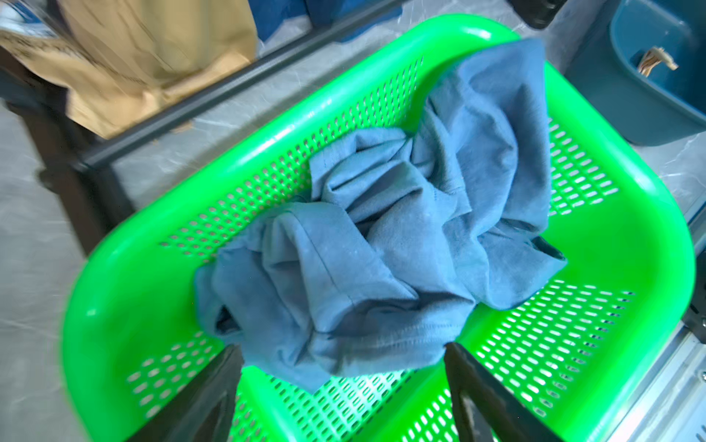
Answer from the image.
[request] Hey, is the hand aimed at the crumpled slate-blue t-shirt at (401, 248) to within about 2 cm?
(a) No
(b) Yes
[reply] a
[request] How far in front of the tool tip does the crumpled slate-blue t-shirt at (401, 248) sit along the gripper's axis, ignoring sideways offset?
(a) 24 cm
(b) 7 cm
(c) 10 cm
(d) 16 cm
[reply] b
